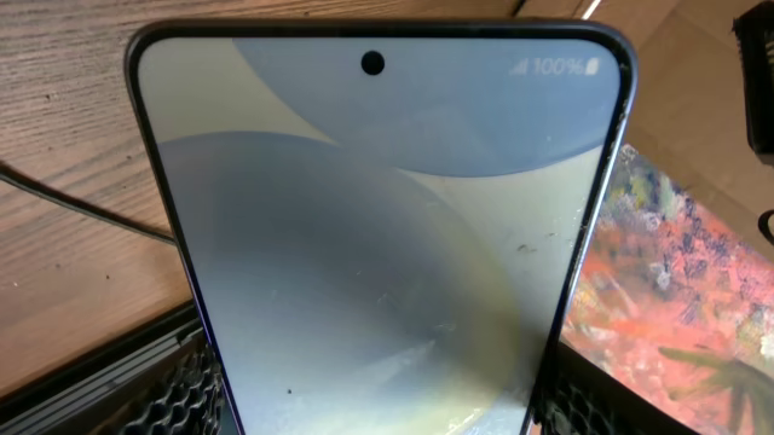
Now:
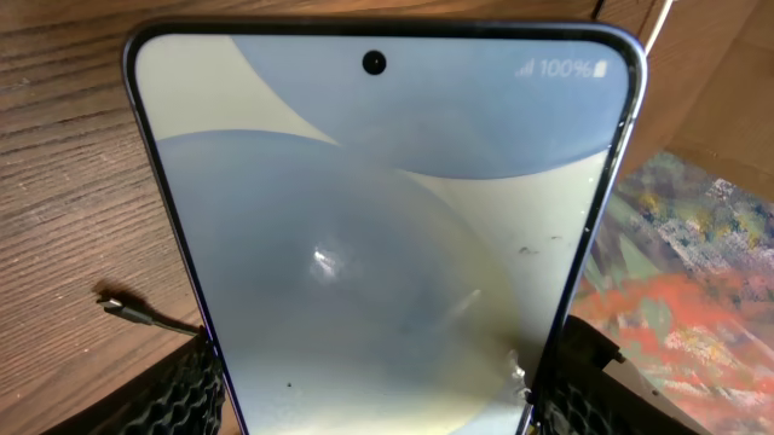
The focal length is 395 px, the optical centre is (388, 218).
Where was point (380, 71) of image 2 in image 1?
moved
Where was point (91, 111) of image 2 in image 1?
out of view
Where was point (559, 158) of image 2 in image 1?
moved
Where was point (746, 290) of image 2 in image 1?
[623, 247]
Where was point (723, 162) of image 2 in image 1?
[634, 129]
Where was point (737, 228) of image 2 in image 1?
[629, 191]
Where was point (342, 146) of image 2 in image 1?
moved
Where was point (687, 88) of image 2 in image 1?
hidden
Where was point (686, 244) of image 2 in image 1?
hidden
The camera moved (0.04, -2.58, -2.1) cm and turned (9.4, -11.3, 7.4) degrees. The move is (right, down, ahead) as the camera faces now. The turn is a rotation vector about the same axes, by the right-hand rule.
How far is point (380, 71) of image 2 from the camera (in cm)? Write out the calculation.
In image 1: it moved, so can't triangulate
Estimated depth ≈ 6.3 cm
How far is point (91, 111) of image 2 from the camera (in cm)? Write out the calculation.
In image 1: out of view, so can't triangulate
Estimated depth ≈ 13.9 cm
